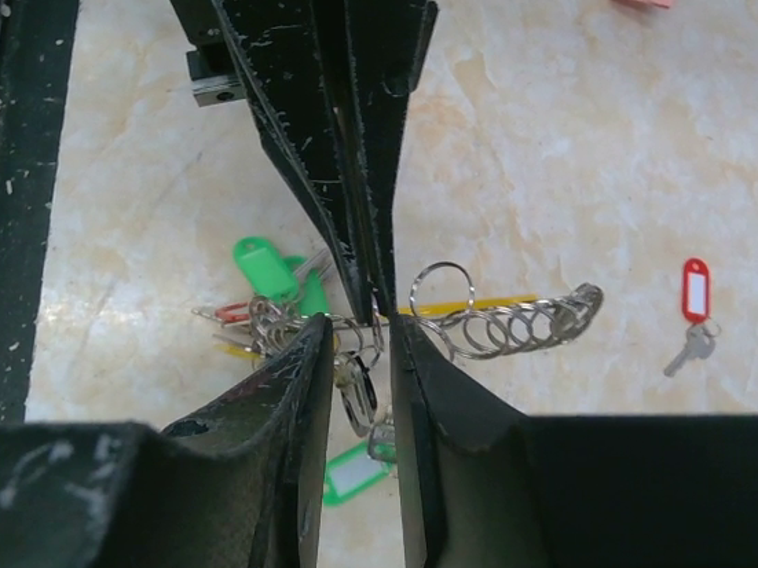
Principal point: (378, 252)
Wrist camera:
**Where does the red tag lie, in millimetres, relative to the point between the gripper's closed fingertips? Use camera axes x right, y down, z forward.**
(240, 1, 245)

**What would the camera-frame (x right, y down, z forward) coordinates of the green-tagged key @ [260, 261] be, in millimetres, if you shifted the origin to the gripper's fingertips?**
(-60, -15, 142)

